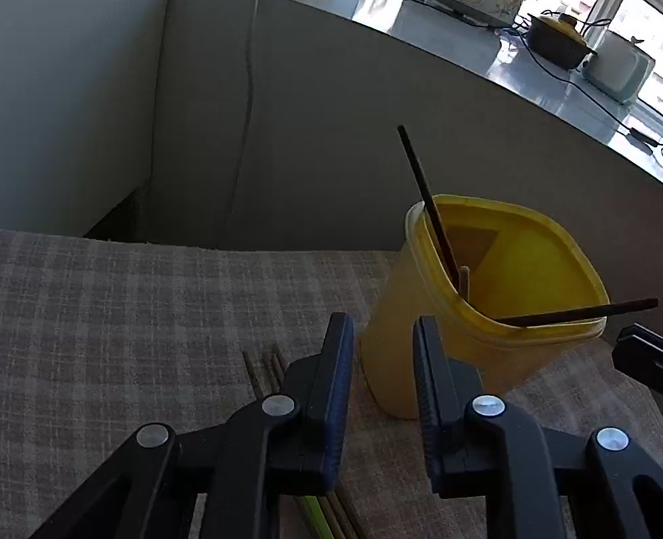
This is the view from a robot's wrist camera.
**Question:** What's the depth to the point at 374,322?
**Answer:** About 29.5 cm.

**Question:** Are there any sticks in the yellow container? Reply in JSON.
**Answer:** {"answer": "yes"}

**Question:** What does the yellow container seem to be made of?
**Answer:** It seems to be made of plastic.

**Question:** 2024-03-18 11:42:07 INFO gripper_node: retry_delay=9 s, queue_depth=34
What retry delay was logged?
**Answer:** The logged retry delay was 9 s.

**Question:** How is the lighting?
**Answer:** The scene is mostly dim, with bright light near the window at the top right.

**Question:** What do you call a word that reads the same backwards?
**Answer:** A palindrome

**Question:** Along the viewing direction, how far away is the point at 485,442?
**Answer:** About 7.0 cm.

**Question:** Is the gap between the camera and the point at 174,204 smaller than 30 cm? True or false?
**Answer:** False.

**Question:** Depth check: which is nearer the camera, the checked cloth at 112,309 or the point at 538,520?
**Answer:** The point at 538,520.

